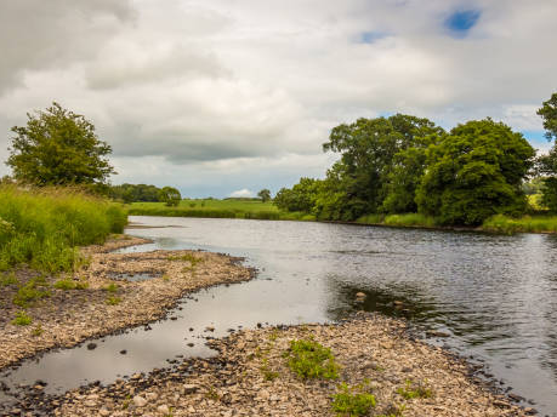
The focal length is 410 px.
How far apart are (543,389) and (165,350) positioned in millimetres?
9982

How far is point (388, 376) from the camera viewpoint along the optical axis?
10.0m

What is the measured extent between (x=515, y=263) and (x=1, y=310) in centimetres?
3132

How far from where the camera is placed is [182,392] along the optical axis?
9207 millimetres

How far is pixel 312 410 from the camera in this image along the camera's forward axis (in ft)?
27.4

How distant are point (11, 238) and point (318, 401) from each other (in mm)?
18659

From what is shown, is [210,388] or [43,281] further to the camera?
[43,281]

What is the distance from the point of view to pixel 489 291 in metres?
20.9

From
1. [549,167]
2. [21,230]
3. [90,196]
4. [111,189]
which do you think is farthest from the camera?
[549,167]

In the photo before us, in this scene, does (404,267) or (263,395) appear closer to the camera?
(263,395)

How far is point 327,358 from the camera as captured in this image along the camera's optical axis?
1082 cm

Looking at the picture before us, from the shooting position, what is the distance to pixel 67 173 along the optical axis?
48.5m

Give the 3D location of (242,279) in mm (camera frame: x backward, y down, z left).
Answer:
(-24144, 4102, 2054)

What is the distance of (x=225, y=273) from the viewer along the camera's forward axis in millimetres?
25329

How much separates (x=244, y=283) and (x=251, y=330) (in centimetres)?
922

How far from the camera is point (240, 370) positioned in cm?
1054

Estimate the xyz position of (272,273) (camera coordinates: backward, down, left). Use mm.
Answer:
(-26908, 4205, 345)

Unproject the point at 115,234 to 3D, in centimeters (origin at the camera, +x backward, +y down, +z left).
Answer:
(-4928, 301, 1857)

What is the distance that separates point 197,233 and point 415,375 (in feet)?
189

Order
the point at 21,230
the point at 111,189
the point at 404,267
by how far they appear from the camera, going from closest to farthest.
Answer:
the point at 21,230, the point at 404,267, the point at 111,189

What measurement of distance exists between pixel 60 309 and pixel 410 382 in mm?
12135

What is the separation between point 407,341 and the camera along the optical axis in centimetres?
1306

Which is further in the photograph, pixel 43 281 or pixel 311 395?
pixel 43 281
